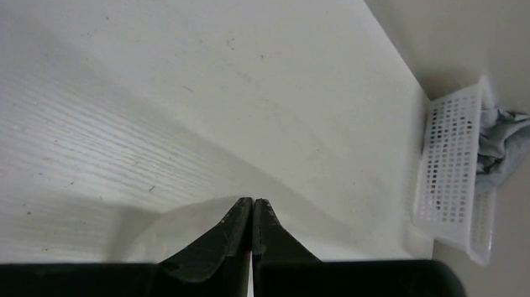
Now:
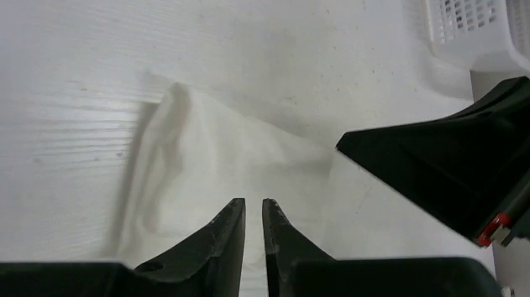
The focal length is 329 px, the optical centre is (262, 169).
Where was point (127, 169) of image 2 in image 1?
hidden
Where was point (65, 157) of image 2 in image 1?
hidden
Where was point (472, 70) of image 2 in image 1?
[436, 240]
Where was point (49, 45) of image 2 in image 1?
[193, 190]
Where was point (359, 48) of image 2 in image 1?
[366, 213]
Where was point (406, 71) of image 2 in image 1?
[391, 234]
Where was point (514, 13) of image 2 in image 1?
[474, 208]
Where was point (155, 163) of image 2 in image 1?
hidden
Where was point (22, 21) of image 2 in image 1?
[185, 172]
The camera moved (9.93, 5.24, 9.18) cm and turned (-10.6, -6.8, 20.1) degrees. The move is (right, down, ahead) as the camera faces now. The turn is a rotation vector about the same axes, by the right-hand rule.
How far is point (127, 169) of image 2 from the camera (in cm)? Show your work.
Match in image 1: hidden, so can't triangulate
Depth by eye ≈ 21.1 cm
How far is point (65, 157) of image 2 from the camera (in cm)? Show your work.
Match in image 1: hidden, so can't triangulate
Depth by eye ≈ 18.9 cm
